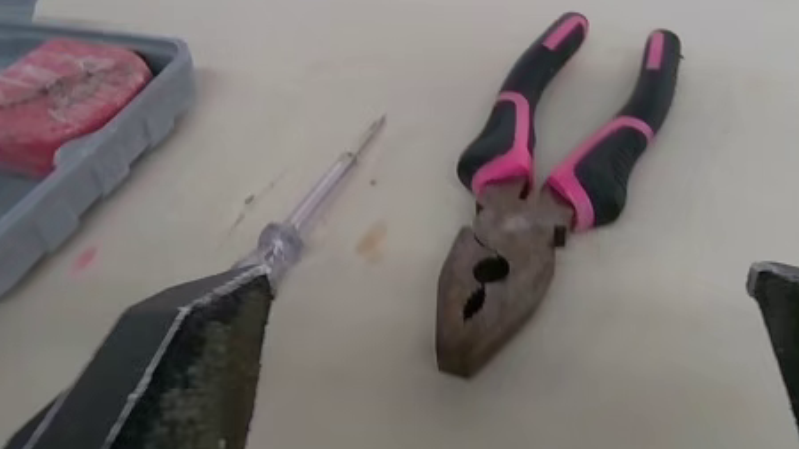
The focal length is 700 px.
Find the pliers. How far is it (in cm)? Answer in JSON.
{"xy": [498, 272], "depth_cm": 17.5}
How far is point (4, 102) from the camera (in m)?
0.229
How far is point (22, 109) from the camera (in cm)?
22.5
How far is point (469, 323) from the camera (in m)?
0.162
